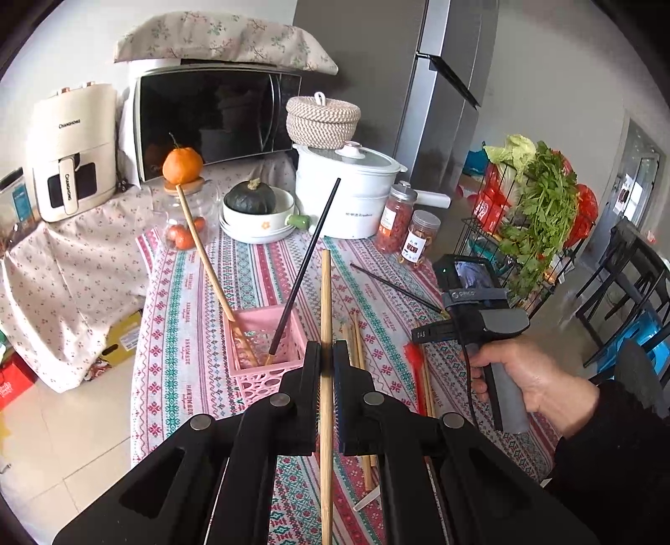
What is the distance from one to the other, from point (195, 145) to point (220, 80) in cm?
17.0

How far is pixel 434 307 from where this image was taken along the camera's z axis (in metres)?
0.45

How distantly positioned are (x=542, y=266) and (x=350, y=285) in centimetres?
37.9

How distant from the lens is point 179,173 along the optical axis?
1.274 feet

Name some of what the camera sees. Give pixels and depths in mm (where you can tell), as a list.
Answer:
- pink basket (264, 335): 286 mm
- wooden chopstick (326, 302)

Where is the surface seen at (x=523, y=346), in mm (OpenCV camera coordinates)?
(182, 59, 182)

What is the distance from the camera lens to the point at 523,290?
407 millimetres

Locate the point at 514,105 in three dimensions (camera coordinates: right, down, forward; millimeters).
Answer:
(1993, -1892, 1690)

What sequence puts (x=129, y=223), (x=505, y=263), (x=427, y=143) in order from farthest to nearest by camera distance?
(x=427, y=143) → (x=505, y=263) → (x=129, y=223)

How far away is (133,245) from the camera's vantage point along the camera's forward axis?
0.51m

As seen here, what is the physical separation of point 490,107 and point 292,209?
9.600ft

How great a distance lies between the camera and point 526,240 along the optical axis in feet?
1.15

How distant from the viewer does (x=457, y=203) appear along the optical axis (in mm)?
2207

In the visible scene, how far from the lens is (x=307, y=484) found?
21.0 centimetres

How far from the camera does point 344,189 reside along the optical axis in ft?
1.59

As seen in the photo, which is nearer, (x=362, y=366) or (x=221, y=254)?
(x=362, y=366)

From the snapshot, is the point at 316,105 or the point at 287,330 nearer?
the point at 287,330

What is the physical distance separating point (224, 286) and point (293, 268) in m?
0.13
